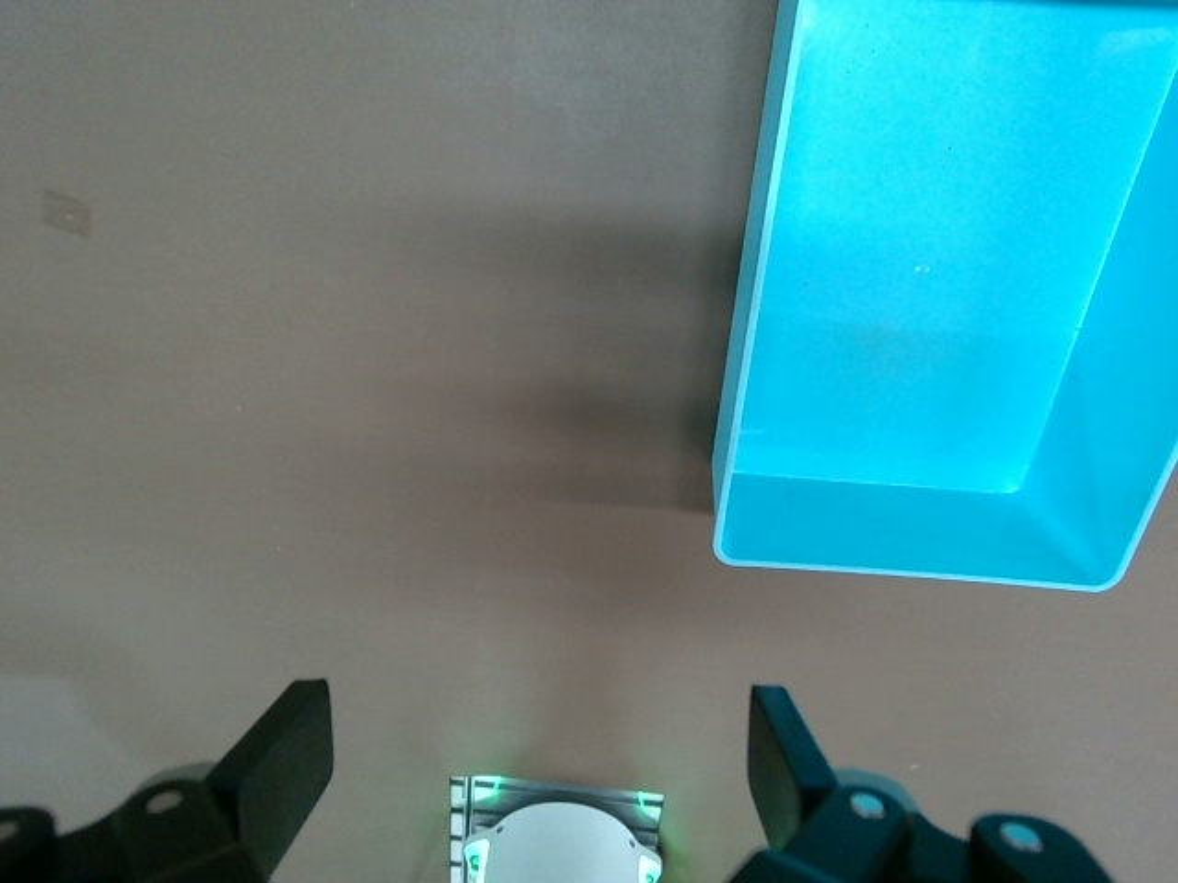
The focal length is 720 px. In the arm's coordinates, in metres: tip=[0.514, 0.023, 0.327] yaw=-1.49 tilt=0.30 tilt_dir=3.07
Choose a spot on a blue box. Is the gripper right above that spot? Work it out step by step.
Blue box: pixel (950, 403)
Where the gripper would land: (594, 334)
Offset right in the image ≈ 0.238 m
Offset up in the image ≈ -0.046 m
Image right, in the arm's axes = (cos(yaw), sin(yaw)) = (cos(-1.49), sin(-1.49)) = (0.081, -0.997)
Image up, in the arm's axes = (-sin(yaw), cos(yaw)) = (0.997, 0.081)
Move = offset right · image right + offset up · image up = 0.238 · (0.081, -0.997) + (-0.046) · (0.997, 0.081) = (-0.027, -0.241) m
Goal = tip + move = (0.514, 0.023) + (-0.027, -0.241) = (0.487, -0.218) m
Distance to move = √((-0.027)² + (-0.241)²) = 0.243 m
Lined up (within 0.02 m)? 0.243 ≥ 0.02, so no
